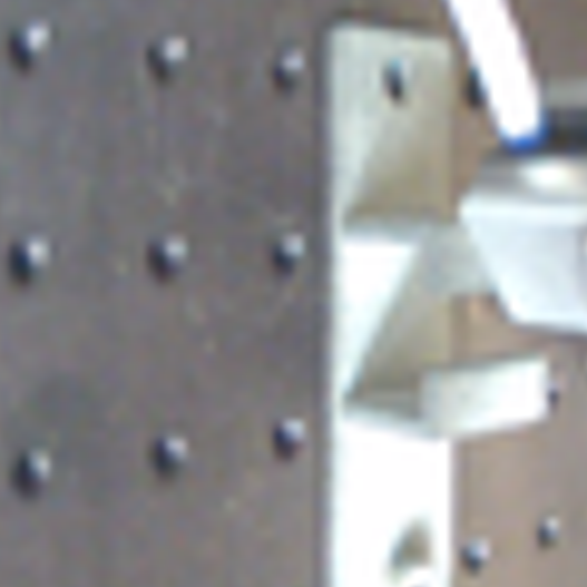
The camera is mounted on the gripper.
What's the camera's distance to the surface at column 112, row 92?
about 6.5 in
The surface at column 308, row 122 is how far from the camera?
about 7.5 in
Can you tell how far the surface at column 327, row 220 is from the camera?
about 7.6 in
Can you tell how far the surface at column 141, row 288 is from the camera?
about 6.7 in
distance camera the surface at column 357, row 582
about 7.7 in
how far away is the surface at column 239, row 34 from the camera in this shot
about 7.1 in
